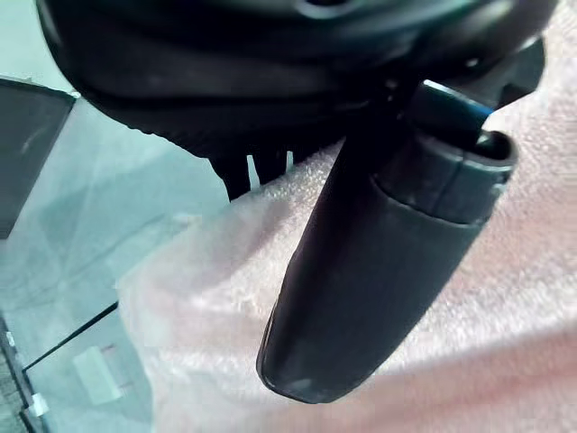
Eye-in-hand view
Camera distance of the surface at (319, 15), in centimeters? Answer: 4.0
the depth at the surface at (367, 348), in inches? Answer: 2.8
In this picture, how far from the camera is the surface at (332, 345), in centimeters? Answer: 7.0
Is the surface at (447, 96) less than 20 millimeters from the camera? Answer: no
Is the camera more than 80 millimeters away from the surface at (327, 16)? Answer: no
